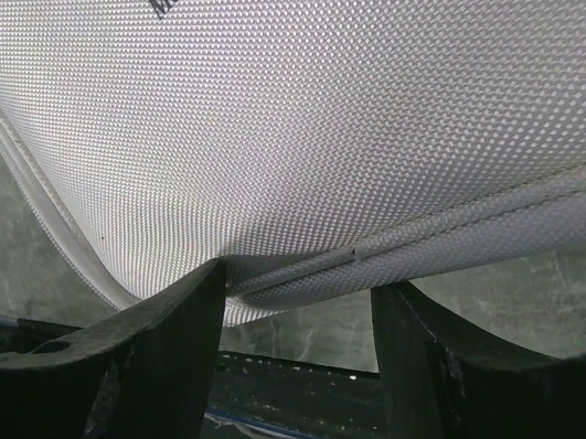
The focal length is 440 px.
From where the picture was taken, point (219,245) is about one hundred forty millimetres away.
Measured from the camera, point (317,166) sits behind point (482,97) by twenty-four millimetres.
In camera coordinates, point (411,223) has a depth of one hundred five millimetres.
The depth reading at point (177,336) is ninety-seven millimetres.
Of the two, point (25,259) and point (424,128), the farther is point (25,259).
